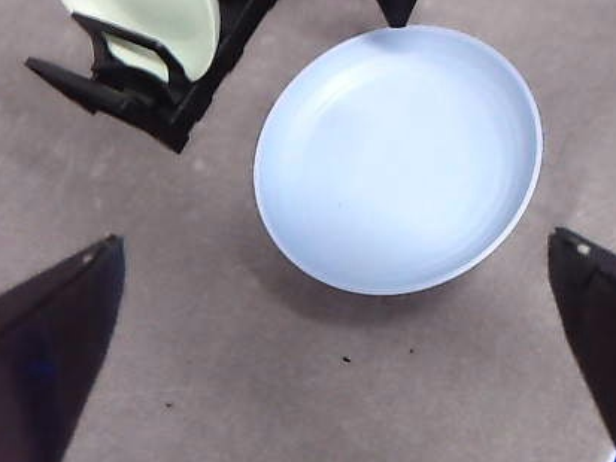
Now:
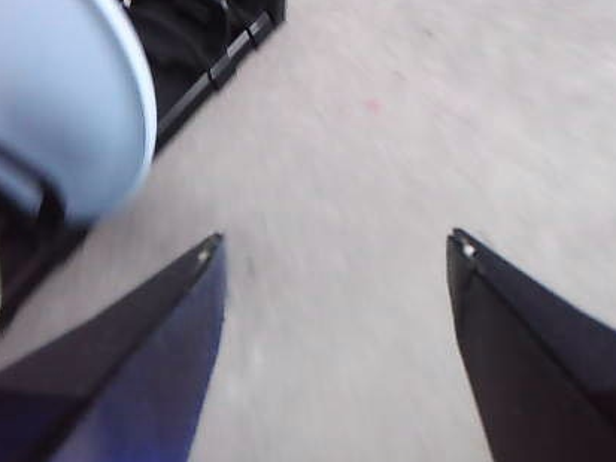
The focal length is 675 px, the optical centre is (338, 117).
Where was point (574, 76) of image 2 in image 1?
out of view
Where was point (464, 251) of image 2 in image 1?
on the gripper
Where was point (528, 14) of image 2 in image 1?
out of view
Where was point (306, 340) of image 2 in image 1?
[455, 8]
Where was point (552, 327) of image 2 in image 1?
on the gripper
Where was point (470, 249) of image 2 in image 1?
on the gripper
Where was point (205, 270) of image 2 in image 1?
on the gripper
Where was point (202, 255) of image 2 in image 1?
on the gripper
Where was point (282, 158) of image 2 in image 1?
out of view
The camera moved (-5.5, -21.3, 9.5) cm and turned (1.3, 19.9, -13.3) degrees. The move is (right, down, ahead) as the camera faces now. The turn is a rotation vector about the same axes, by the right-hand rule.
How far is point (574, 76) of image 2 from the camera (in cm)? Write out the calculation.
In image 1: out of view, so can't triangulate
Depth by eye ~ 56.0 cm
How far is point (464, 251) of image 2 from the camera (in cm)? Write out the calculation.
In image 1: it moves with the camera, so can't triangulate
Depth by eye ~ 12.0 cm
